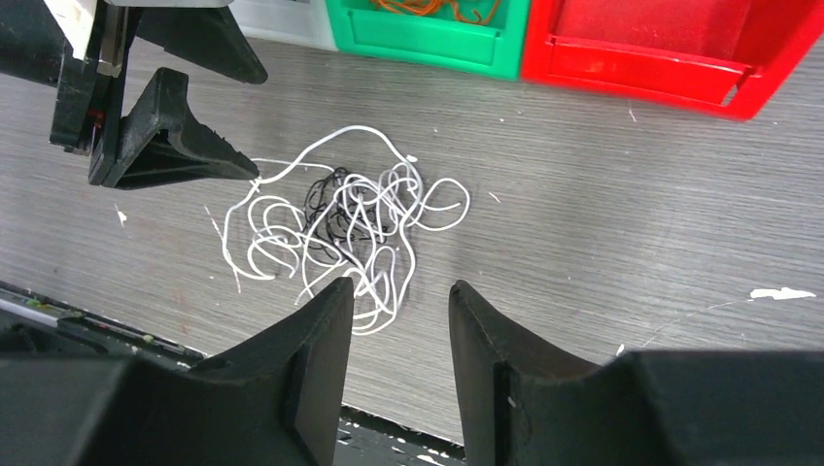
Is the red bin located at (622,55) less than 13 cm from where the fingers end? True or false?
false
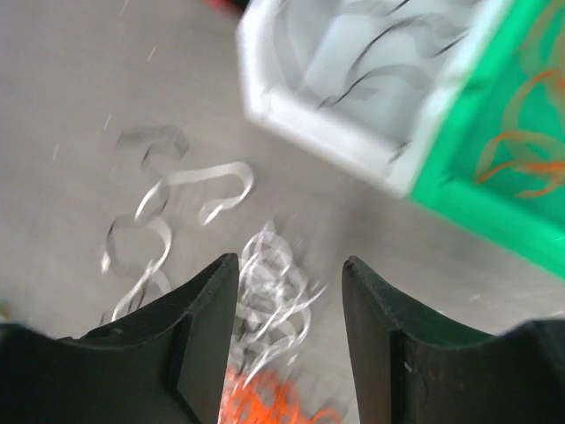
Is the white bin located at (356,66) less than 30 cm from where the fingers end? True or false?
true
